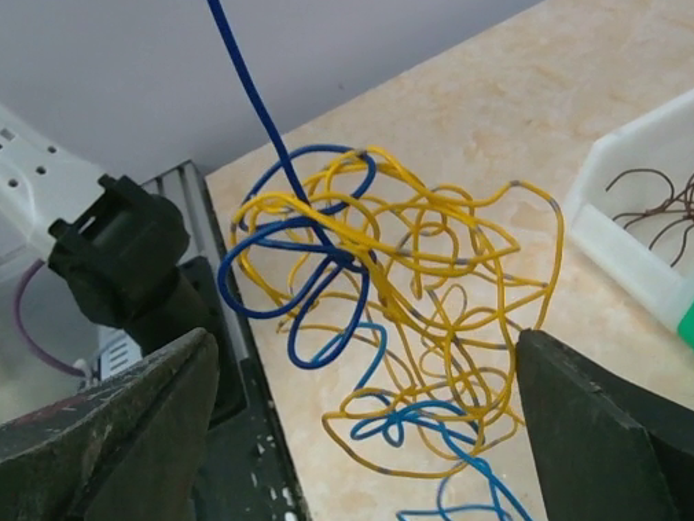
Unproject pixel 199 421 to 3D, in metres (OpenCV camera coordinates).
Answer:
(-0.033, 0.036, 0.136)

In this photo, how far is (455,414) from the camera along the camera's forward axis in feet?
1.235

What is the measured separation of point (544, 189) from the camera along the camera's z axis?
49.0 cm

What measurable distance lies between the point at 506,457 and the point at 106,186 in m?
0.316

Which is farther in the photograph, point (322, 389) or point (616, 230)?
point (322, 389)

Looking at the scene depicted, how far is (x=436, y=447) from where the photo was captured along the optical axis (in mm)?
367

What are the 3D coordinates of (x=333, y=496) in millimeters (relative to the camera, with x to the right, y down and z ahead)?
(-8, 147, 370)

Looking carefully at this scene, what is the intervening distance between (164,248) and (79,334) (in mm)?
204

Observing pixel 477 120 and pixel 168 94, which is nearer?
pixel 477 120

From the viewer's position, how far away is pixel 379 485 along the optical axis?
1.192 ft

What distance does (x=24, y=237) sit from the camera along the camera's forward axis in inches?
15.98

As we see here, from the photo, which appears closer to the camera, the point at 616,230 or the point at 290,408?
the point at 616,230

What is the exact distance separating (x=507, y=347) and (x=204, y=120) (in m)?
0.496

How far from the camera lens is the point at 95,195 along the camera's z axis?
16.24 inches

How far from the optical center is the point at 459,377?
39.6 centimetres

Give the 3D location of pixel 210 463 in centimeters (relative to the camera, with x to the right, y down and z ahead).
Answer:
(-9.4, 14.1, 41.9)

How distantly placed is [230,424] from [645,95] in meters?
0.458

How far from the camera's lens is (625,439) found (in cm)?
8.4

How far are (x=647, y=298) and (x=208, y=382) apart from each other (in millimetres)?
294

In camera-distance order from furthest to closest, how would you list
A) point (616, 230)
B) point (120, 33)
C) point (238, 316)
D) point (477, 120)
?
point (120, 33), point (477, 120), point (238, 316), point (616, 230)

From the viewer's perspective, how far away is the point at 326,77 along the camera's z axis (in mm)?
748

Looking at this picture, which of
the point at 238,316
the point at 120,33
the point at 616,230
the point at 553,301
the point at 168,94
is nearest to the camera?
the point at 616,230

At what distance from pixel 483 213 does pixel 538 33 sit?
0.306 meters
